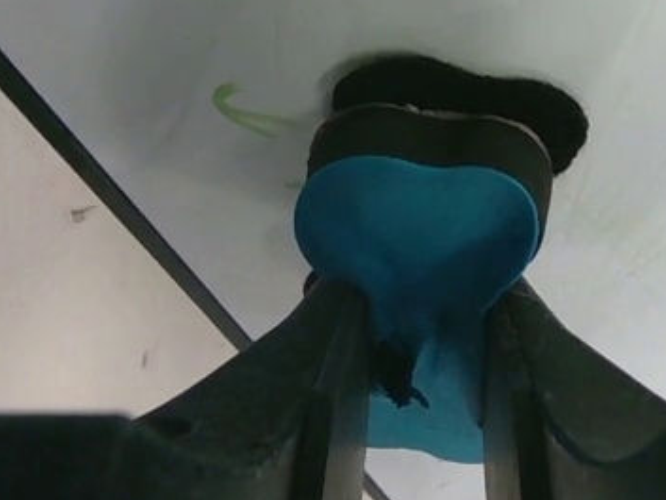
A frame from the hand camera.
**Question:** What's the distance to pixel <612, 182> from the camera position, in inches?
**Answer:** Along the camera's viewing axis, pixel <612, 182> is 5 inches out.

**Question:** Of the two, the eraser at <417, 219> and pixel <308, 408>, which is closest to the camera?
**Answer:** Measured from the camera, the closer of the eraser at <417, 219> and pixel <308, 408> is pixel <308, 408>.

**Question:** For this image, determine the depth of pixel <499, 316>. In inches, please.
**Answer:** From the viewpoint of this photo, pixel <499, 316> is 4 inches away.

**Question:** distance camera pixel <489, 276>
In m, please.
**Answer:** The camera is separated from pixel <489, 276> by 0.11 metres.

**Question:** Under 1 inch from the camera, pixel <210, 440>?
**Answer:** no

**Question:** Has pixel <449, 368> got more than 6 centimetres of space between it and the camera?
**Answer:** yes

